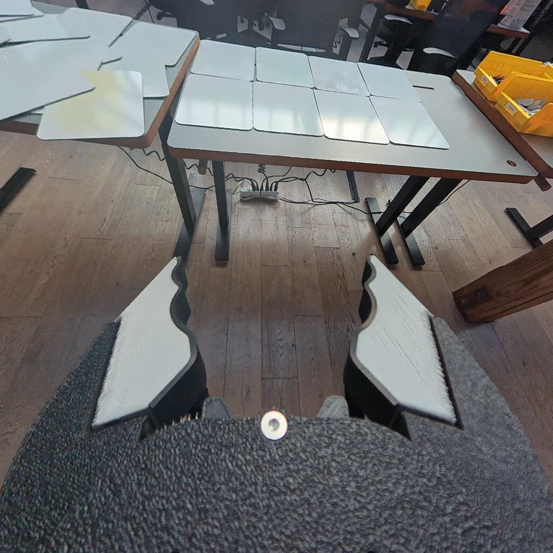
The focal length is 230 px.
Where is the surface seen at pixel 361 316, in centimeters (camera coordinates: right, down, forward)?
(4.0, 1.9, 10.9)

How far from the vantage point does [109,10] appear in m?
2.839

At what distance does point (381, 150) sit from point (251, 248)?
0.835 m

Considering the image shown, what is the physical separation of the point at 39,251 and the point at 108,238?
1.044ft

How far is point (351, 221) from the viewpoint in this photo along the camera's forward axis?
5.241ft

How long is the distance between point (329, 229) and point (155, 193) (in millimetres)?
1157

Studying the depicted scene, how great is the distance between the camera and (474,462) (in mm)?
49

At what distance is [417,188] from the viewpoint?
1232 mm

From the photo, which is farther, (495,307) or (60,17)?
(495,307)

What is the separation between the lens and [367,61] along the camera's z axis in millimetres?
1812

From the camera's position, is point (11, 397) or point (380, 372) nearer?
point (380, 372)

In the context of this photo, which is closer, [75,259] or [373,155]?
[373,155]

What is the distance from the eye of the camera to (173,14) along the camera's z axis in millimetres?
2063

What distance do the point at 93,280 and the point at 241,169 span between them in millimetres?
1176

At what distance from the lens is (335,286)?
1327mm

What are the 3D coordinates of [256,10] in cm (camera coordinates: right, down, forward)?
(-14.7, -192.4, 167.8)

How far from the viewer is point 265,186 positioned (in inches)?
65.40
